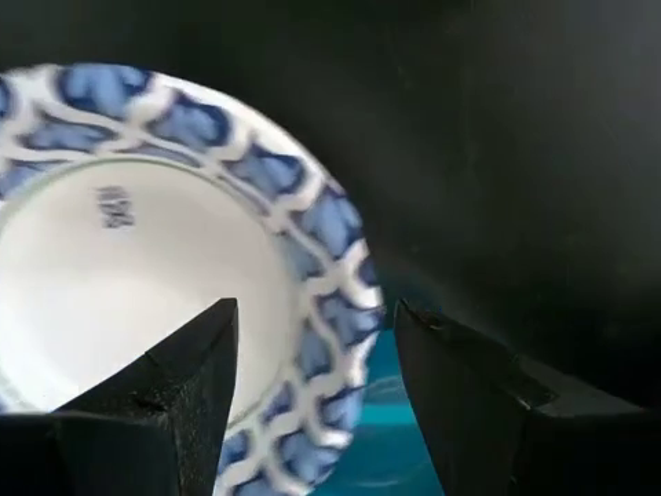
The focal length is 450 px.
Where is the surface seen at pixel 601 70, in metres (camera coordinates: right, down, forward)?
(0.119, -0.078, 0.209)

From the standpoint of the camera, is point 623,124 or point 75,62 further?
point 623,124

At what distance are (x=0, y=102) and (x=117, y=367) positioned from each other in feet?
0.401

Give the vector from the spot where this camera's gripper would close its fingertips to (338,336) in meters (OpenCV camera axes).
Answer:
(0.003, 0.015, 0.061)

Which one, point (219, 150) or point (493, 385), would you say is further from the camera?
point (219, 150)

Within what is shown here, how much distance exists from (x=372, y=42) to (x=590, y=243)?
0.146m

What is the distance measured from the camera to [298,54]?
18.0cm

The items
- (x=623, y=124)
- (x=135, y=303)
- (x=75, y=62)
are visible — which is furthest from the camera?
(x=623, y=124)

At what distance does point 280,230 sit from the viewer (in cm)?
17.1

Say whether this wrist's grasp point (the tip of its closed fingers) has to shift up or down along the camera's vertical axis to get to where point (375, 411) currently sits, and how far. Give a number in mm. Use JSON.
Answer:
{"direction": "down", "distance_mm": 63}

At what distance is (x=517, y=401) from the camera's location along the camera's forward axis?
0.216 ft

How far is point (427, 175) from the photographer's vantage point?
20.7 centimetres

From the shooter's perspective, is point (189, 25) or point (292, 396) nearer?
point (189, 25)

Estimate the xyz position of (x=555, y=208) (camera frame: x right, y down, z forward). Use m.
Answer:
(0.107, -0.019, 0.225)

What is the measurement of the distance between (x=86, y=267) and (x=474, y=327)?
0.187 meters

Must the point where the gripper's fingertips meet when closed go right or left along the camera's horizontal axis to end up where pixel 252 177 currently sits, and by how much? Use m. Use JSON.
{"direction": "left", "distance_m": 0.026}

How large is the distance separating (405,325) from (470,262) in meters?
0.132

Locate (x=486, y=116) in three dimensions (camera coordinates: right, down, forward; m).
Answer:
(0.068, -0.058, 0.204)

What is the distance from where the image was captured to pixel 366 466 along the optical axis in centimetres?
23.6

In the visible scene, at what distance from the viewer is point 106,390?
6.0 cm

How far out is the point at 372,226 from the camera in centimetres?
20.8

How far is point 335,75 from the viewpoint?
0.609 ft

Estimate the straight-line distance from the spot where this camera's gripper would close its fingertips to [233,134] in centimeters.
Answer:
6.7

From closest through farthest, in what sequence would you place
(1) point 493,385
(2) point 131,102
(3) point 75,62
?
1. (1) point 493,385
2. (2) point 131,102
3. (3) point 75,62

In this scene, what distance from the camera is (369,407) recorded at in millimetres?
227

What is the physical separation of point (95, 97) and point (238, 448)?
154mm

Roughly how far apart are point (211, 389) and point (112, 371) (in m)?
0.149
